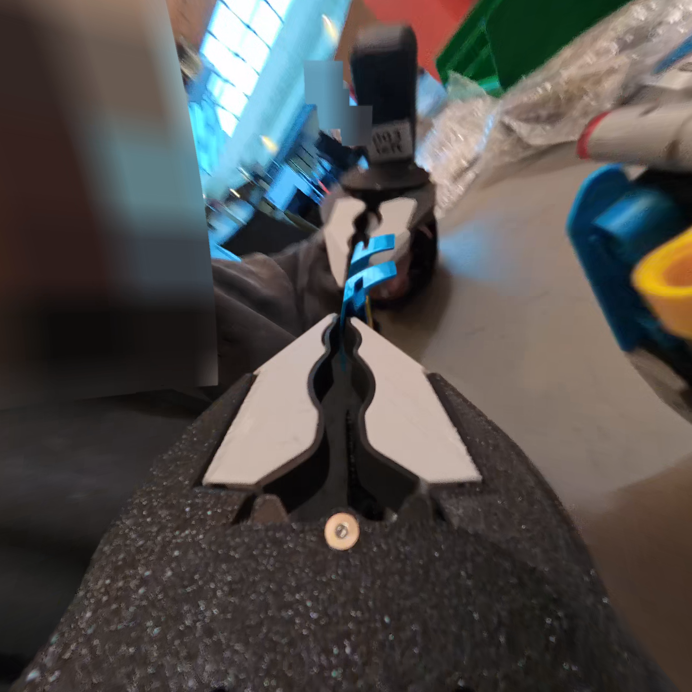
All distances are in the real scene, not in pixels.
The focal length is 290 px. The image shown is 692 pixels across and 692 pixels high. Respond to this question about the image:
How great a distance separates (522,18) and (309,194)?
4.63 m

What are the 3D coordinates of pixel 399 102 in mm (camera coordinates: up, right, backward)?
(180, 39, -214)

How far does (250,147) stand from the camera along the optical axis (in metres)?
4.85

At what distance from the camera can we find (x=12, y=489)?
176mm

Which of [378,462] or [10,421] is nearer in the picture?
[378,462]

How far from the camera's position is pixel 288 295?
40.8 cm

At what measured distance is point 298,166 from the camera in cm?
473.5

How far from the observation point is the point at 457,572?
0.05 meters

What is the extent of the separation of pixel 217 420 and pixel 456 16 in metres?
0.67

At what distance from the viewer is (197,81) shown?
3506 millimetres

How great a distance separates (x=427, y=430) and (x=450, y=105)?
0.47 metres

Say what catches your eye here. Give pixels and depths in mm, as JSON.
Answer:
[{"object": "green crate", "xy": [524, 37], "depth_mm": 280}]

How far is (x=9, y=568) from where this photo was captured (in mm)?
167

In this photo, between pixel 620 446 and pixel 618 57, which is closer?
pixel 620 446

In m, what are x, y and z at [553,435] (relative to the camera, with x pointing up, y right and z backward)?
(-0.041, 0.095, -0.134)

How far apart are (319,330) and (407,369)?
40 mm

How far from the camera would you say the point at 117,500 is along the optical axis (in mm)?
202

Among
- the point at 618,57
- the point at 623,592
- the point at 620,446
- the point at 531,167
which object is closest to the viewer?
the point at 623,592
